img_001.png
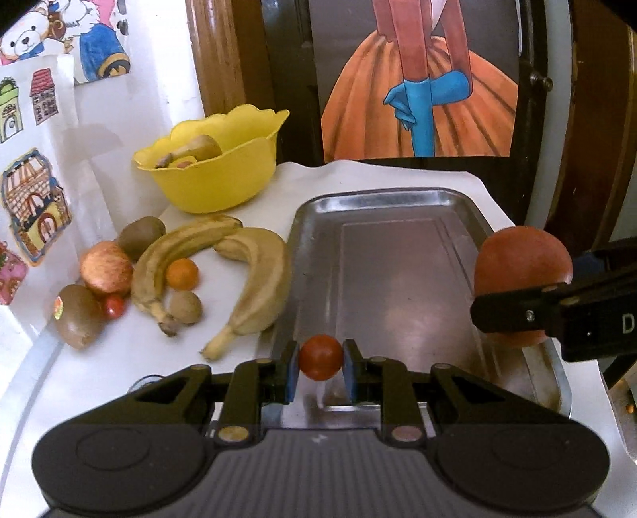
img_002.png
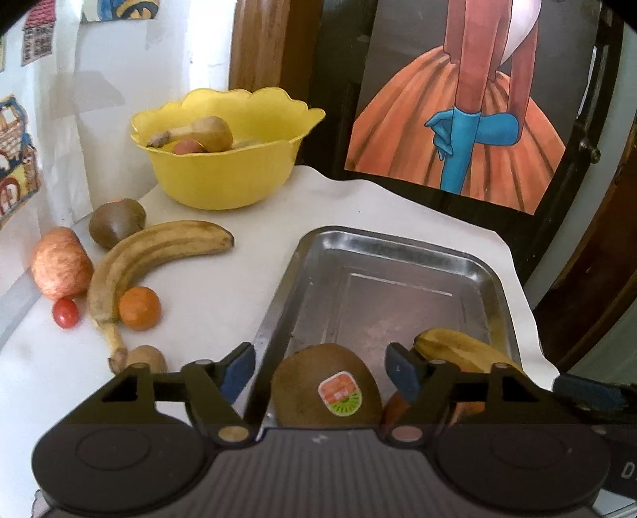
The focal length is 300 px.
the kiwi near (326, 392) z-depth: 131 mm
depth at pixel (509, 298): 282 mm
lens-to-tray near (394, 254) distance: 291 mm
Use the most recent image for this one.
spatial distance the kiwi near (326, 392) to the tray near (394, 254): 191 mm
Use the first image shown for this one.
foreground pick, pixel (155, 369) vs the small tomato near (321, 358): the small tomato near (321, 358)
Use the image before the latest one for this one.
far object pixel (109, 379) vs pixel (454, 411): pixel (109, 379)
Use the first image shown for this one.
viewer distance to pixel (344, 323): 219 mm
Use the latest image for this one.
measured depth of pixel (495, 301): 245 mm
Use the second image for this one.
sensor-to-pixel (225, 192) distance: 277 mm
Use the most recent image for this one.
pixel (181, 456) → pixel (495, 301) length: 278 mm
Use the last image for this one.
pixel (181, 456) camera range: 49 mm
